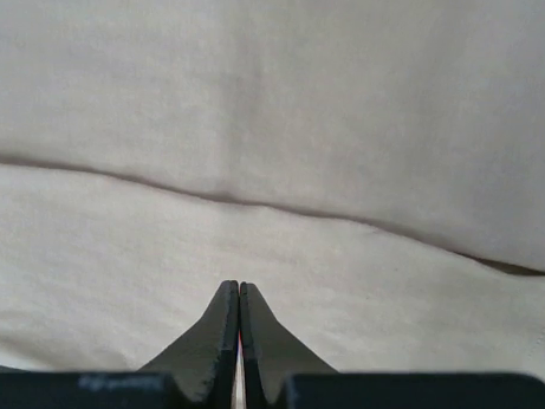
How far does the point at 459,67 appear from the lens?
174 mm

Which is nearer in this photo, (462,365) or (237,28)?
(237,28)

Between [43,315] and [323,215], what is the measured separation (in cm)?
16.5

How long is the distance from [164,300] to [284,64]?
0.125 metres

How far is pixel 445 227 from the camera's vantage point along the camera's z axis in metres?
0.193

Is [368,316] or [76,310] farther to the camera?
[76,310]

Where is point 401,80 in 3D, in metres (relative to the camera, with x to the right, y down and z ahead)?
(0.048, -0.046, 0.178)

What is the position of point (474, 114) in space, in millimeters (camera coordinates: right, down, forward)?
(75, -33, 178)

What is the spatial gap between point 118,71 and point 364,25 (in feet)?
0.329

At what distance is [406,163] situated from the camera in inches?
7.38

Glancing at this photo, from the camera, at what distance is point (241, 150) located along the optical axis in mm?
196

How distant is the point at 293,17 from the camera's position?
0.583 ft

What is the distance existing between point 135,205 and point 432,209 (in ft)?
0.425

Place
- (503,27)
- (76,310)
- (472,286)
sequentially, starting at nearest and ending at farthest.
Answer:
(503,27) → (472,286) → (76,310)

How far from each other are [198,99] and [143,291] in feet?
0.325

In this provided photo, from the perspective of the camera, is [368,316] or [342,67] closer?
[342,67]

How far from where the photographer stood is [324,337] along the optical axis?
0.218m

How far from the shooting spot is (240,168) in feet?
0.652

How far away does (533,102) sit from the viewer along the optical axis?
17.3 centimetres

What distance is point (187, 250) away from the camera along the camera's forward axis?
0.705 feet

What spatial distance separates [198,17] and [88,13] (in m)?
0.047

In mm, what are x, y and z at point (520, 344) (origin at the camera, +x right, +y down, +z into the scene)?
(107, 61, 202)

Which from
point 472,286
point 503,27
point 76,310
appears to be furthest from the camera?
point 76,310
